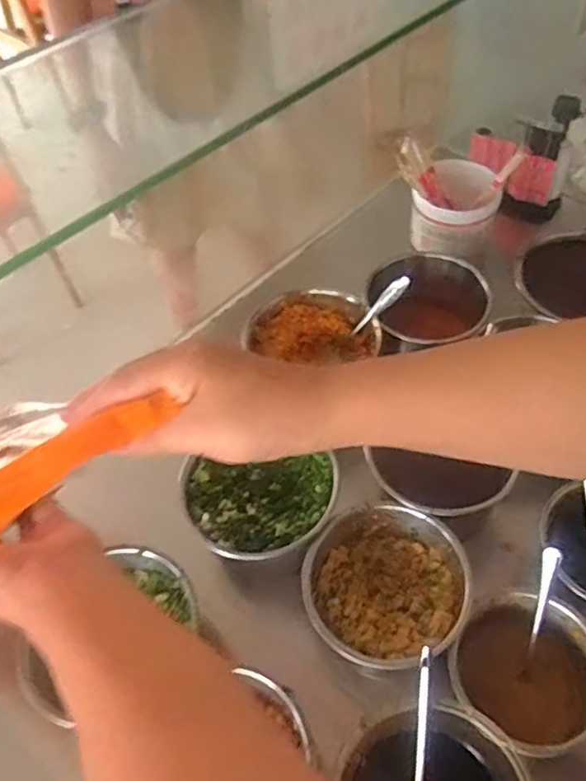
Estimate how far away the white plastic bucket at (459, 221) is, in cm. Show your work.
Opposite edges: (456, 158), (456, 257)
Actual size ≈ 14.3 cm
Size in pixels = 257 - 158 = 99 px
Focal length ≈ 620 px
Depth = focal length × actual size / size in pixels = 620 × 14.3 / 99 = 89.6 cm
